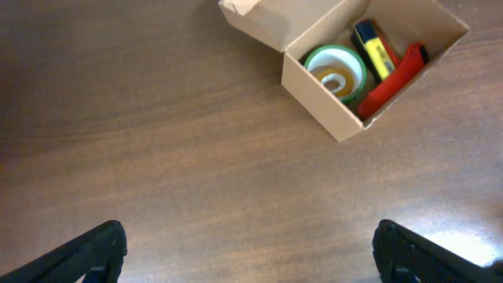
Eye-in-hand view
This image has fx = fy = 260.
[request] Is the end effector offset to the right relative to the box @ <295, 24>? Answer yes or no.
[reply] No
[request] To reach the lid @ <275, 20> in this image, which way should the small yellow tape roll go vertically?
[reply] Up
[request] Up or down in the image: which way must the small yellow tape roll move to reach the box @ <295, 24>?
[reply] Up
[request] Along the gripper's pointing axis, does a displacement of 8 inches bring the fingertips beyond the plane level with the box @ <295, 24>? Answer yes or no.
[reply] No
[request] In the picture, do the jaws of the gripper sit to the left or to the right of the small yellow tape roll?
[reply] Left
[request] Should the gripper move to the right or to the left in order to line up with the lid?
[reply] Right
[request] would the gripper's fingertips end up short of the small yellow tape roll after going 20 inches forward? Answer yes or no.
[reply] No
